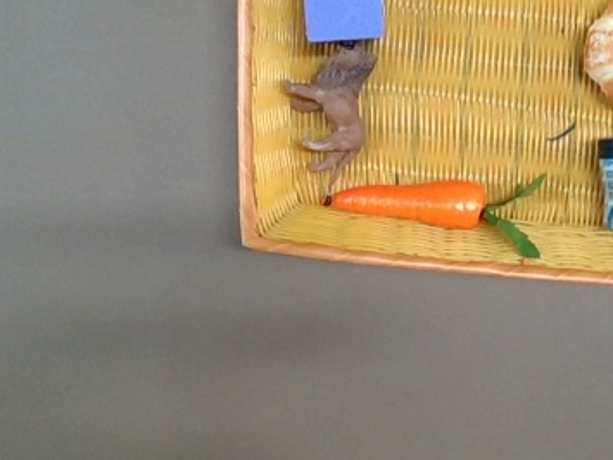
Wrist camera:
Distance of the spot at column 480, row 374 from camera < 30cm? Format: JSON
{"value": false}
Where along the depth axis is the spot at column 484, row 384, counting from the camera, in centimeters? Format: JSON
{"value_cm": 61.2}
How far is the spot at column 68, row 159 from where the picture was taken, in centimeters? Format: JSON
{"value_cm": 63.7}
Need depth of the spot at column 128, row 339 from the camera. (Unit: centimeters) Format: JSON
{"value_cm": 65.5}
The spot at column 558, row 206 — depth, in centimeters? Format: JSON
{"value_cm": 57.6}
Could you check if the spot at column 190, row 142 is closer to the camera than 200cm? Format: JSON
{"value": true}
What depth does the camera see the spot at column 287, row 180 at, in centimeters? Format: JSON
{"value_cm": 59.4}
